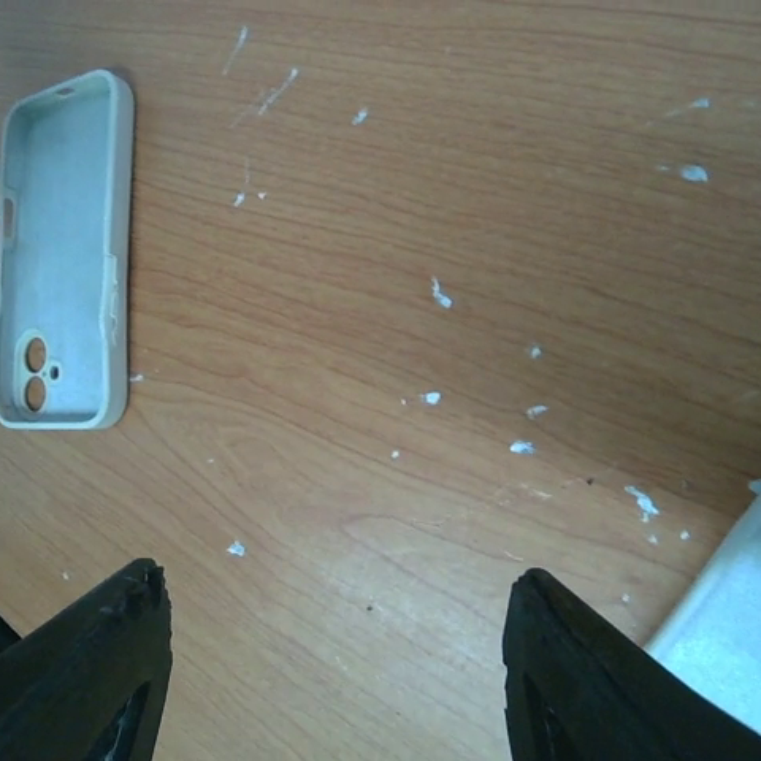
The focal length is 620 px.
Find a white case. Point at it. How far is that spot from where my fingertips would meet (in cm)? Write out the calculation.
Where the fingertips would meet: at (341, 589), depth ≈ 9.6 cm
White case: at (64, 254), depth ≈ 27.6 cm
Ahead = object depth - fingertip depth = 27.6 - 9.6 = 18.0 cm
Right of the fingertips ≈ -12.1 cm
Down from the fingertips ≈ -8.8 cm
Straight-line distance = sqrt(ahead^2 + right^2 + down^2) = sqrt(18.0^2 + (-12.1)^2 + (-8.8)^2) = 23.4 cm
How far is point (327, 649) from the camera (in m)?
0.202
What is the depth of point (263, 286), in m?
0.223
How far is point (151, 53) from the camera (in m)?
0.260
